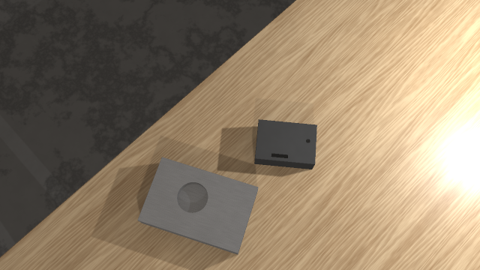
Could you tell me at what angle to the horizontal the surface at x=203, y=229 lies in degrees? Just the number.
0

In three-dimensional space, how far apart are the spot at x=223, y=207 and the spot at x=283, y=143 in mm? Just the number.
154

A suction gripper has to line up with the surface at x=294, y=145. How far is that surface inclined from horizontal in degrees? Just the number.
0

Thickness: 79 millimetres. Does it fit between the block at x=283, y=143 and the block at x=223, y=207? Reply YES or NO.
NO

